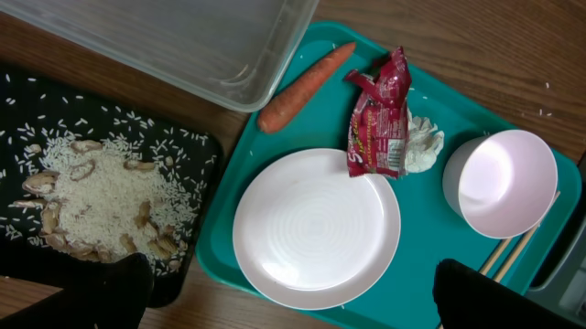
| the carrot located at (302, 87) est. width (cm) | 2.3 |
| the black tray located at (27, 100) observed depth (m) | 0.284 |
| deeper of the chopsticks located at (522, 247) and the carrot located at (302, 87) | chopsticks |
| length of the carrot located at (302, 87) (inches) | 4.9 |
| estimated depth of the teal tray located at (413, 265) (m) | 0.373 |
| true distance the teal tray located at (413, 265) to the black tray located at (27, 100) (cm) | 45.9 |
